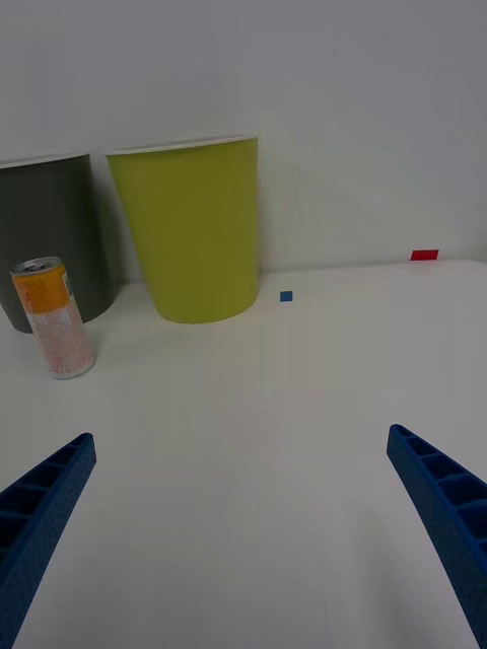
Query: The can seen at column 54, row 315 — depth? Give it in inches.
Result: 16.7in.
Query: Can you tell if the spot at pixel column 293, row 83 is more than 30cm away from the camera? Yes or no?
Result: Yes.
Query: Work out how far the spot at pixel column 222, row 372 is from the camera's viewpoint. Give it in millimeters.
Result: 445mm.
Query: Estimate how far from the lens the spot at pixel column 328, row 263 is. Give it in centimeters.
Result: 69.6cm.
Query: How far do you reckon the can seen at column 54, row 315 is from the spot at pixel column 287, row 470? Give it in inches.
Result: 11.4in.
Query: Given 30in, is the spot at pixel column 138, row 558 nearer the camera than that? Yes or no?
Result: Yes.
